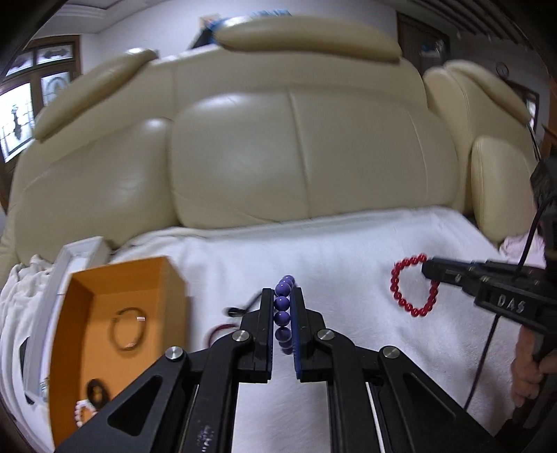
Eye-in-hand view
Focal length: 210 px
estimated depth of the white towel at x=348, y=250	30.7 centimetres
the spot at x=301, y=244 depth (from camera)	32.4 centimetres
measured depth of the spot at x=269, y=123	32.5 centimetres
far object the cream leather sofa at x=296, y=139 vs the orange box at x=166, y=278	the cream leather sofa
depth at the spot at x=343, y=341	7.4 centimetres
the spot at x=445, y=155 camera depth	37.2 centimetres
